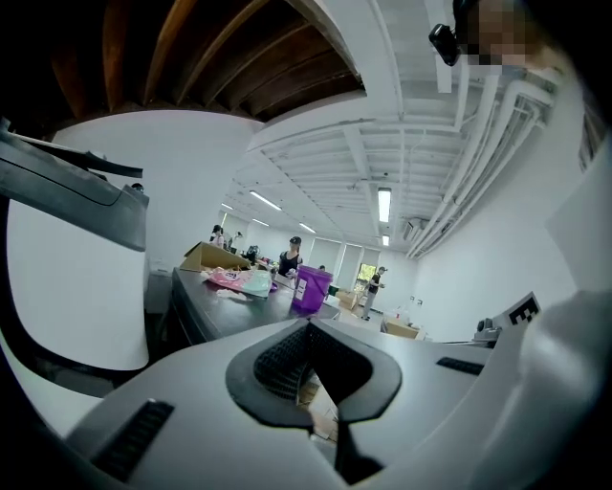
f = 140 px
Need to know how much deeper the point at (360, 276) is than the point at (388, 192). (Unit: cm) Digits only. 248
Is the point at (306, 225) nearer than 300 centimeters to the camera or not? no
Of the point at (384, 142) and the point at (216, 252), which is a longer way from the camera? point at (384, 142)
